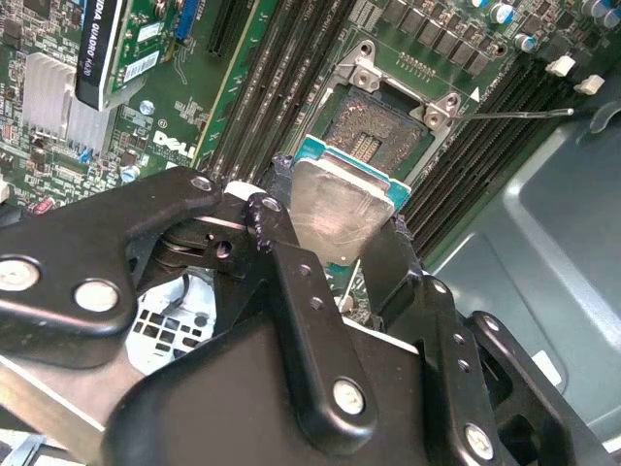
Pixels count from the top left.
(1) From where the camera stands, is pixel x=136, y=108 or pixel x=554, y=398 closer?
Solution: Pixel x=554, y=398.
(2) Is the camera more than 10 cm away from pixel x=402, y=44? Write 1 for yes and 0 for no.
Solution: 1
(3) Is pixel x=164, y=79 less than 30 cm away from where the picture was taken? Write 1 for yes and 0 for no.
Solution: 1
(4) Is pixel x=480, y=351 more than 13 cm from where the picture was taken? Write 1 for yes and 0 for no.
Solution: 0
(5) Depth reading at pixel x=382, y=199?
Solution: Around 14.3 cm.
